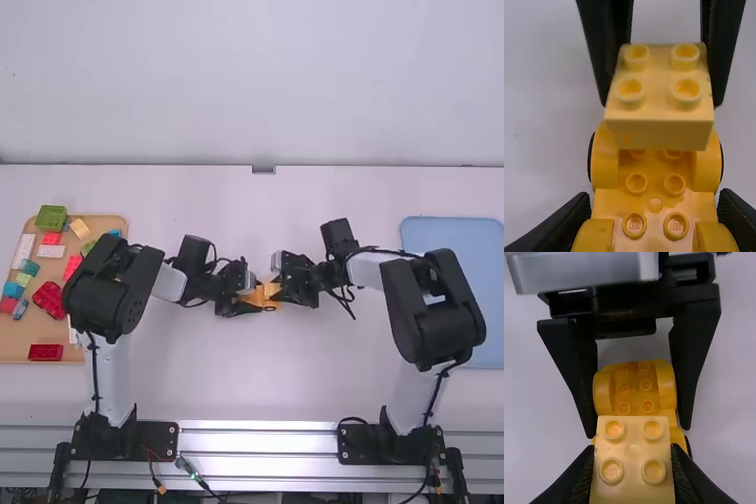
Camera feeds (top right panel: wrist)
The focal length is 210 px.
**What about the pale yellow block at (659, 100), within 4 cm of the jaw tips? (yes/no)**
No

